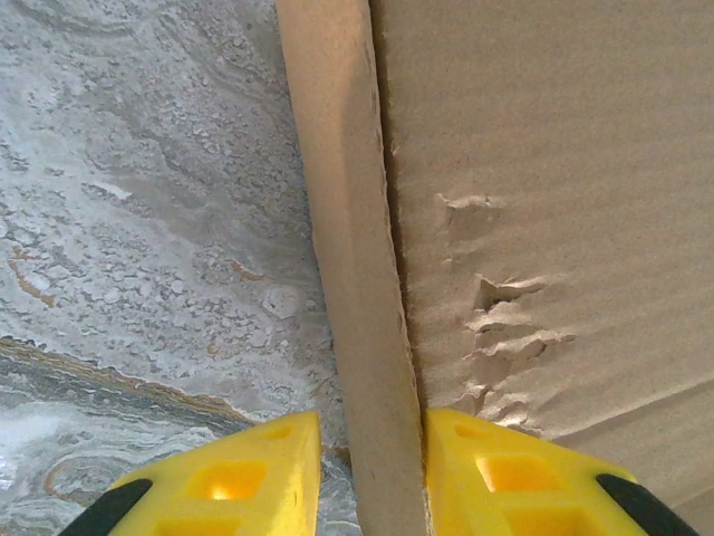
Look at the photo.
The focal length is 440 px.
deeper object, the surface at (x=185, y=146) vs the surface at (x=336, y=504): The surface at (x=336, y=504).
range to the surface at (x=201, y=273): 5 inches.
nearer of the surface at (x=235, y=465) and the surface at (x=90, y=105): The surface at (x=235, y=465).
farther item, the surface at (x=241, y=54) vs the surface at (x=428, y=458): The surface at (x=241, y=54).
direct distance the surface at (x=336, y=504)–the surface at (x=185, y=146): 5 inches.
